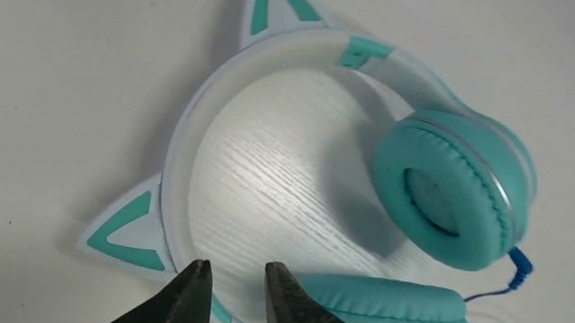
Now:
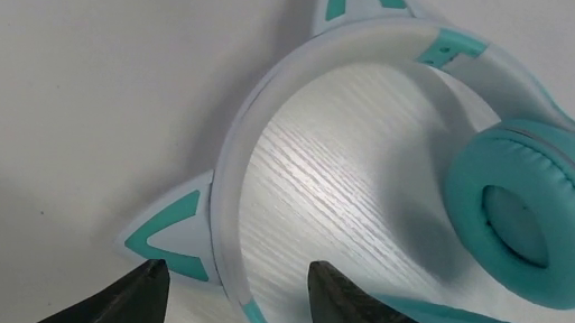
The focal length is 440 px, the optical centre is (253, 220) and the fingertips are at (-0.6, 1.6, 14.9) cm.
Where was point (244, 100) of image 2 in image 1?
[186, 109]
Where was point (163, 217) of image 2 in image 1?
[119, 216]
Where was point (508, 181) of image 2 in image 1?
[419, 163]
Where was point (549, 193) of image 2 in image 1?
[449, 170]
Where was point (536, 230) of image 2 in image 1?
[446, 204]
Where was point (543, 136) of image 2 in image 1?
[442, 122]
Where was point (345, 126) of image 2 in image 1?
[281, 125]
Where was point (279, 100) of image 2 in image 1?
[217, 107]
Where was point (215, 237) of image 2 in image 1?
[168, 231]
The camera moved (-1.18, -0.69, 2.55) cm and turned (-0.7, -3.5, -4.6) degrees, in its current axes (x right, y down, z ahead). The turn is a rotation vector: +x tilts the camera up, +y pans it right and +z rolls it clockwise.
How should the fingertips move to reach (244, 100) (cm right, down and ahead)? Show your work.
In image 1: (186, 109)
Lens distortion: small
Without the rotation = (186, 109) rotated by (0.7, 3.5, 4.6) degrees = (222, 100)
Parallax in x = 222 − 244 = -22 px
Pixels from centre = 222 − 253 = -31 px
Depth = (focal length × move right − pixels from centre × move ahead) ÷ parallax = (440 × (-1.18) − (-31) × 2.55) ÷ (-22) = (-519.2 − (-79.05)) ÷ (-22) = -440.15 ÷ (-22) = 20.0 cm
Right of the camera = (x − centre x) × depth ÷ focal length = (244 − 253) × 20.0 ÷ 440 = -0.4 cm
Down from the camera = (y − centre y) × depth ÷ focal length = (100 − 220) × 20.0 ÷ 440 = -5.5 cm
Offset = (right, down, depth) − fingertips = (-0.4, -5.5, 20.0) − (-0.6, 1.6, 14.9) = (0.2, -7.1, 5.1) cm
Between the fingers? no
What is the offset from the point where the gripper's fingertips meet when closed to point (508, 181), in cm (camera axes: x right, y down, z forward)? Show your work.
In image 1: (419, 163)
Lens distortion: small
Without the rotation = (419, 163) rotated by (0.7, 3.5, 4.6) degrees = (455, 171)
Parallax in x = 455 − 508 = -53 px
Pixels from centre = 455 − 253 = 202 px
Depth = (focal length × move right − pixels from centre × move ahead) ÷ parallax = (440 × (-1.18) − 202 × 2.55) ÷ (-53) = (-519.2 − 515.1) ÷ (-53) = -1034.3 ÷ (-53) = 19.5 cm
Right of the camera ≈ 11.5 cm
Down from the camera ≈ -1.8 cm
Offset = (right, down, depth) − fingertips = (11.5, -1.8, 19.5) − (-0.6, 1.6, 14.9) = (12.1, -3.4, 4.6) cm
Between the fingers? no
